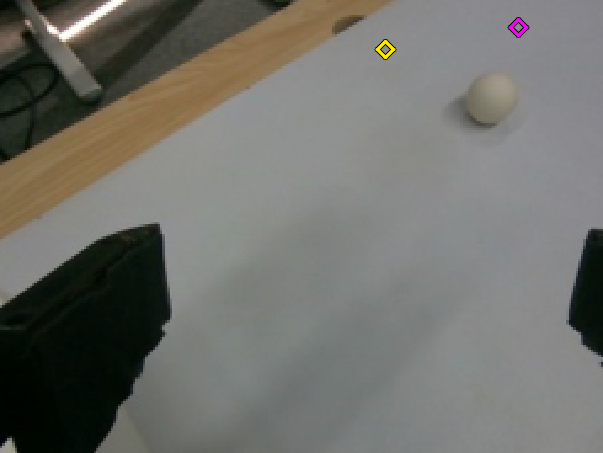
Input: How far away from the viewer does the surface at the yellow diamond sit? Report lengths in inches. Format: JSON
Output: {"estimate_in": 15.4}
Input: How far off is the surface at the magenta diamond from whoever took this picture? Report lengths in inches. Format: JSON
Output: {"estimate_in": 15.6}
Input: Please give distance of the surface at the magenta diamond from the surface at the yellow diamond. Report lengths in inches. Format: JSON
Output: {"estimate_in": 5.6}
